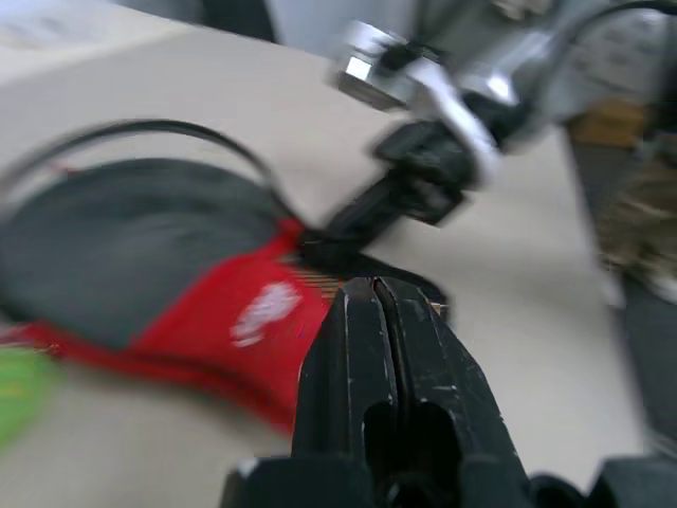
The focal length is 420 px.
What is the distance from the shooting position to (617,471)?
0.155 ft

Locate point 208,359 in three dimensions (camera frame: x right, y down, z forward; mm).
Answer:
(-55, 43, 175)

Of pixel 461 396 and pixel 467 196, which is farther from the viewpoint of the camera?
pixel 467 196

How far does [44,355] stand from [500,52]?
28.3 centimetres

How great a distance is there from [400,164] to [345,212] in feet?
0.154

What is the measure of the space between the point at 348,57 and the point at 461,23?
9.5cm

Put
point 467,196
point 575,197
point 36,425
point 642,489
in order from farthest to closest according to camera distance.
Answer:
point 575,197 > point 467,196 > point 36,425 > point 642,489

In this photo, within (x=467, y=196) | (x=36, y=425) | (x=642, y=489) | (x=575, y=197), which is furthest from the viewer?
(x=575, y=197)

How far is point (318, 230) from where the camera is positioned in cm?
26.2

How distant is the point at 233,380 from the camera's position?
0.177 metres

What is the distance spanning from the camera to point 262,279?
215 mm

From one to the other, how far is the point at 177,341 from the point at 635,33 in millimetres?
272

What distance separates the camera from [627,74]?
225 mm

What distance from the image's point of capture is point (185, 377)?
0.600 ft

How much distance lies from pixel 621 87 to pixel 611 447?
7.53 inches

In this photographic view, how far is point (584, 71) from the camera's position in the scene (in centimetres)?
22.8

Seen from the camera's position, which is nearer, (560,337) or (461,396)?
(461,396)

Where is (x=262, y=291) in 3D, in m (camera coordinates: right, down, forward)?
(-0.038, 0.018, 0.210)

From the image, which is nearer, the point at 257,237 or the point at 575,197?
the point at 257,237

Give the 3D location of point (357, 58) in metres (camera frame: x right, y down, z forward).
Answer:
(0.009, -0.097, 0.205)

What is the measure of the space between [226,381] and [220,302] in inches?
1.64

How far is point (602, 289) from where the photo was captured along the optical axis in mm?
297

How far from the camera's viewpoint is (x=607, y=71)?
226mm
